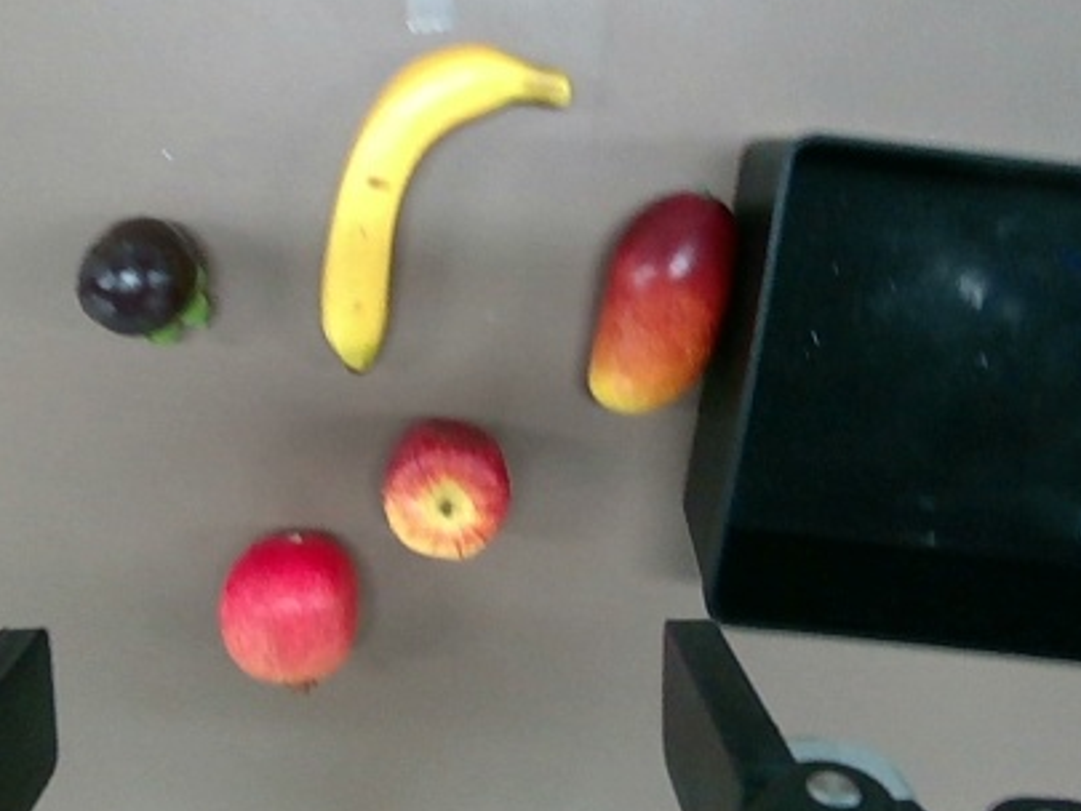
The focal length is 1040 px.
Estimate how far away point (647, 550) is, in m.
0.597
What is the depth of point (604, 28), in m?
0.542
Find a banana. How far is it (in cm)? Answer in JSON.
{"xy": [449, 86], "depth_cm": 51.7}
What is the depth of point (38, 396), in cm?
58.6
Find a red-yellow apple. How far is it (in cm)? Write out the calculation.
Location: (289, 598)
Opposite edges: (288, 532), (288, 686)
Size in the image = 686 - 532 = 154 px
True size ≈ 8.0 cm
Distance from the camera = focal length × true size / size in the image = 1040 × 8.0 / 154 = 54.0 cm
